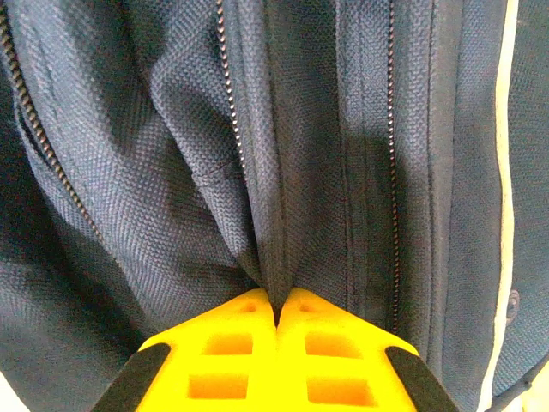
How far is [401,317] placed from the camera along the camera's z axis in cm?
10.8

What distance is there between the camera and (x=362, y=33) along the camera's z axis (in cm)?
7.6

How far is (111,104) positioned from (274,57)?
33mm

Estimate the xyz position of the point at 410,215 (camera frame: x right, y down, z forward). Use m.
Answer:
(0.038, 0.003, 0.092)

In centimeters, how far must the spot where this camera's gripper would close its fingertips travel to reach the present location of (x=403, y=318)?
4.3

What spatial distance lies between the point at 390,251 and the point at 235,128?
0.061m

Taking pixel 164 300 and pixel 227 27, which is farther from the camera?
pixel 164 300

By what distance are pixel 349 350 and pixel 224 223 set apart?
1.53 inches

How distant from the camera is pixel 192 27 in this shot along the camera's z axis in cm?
6.5

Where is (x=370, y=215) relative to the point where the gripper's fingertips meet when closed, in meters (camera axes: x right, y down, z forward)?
(0.027, -0.027, 0.000)

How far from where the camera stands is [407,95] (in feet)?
0.259

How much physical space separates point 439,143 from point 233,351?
7.0 cm

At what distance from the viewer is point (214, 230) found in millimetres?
83

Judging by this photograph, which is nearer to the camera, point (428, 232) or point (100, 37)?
point (100, 37)

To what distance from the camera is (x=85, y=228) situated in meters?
0.088

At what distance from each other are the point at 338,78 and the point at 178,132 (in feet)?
0.131

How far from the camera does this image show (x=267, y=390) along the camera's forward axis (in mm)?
54

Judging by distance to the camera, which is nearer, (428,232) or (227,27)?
(227,27)

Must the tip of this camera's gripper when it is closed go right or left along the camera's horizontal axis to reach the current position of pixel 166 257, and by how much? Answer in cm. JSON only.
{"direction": "left", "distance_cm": 2.6}

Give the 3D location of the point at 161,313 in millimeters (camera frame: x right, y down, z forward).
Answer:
(-30, 29, 90)

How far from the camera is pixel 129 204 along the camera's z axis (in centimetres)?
7.4

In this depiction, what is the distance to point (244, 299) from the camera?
84 mm

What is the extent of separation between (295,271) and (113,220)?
0.153 feet

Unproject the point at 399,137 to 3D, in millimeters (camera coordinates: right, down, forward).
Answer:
(32, -17, 84)
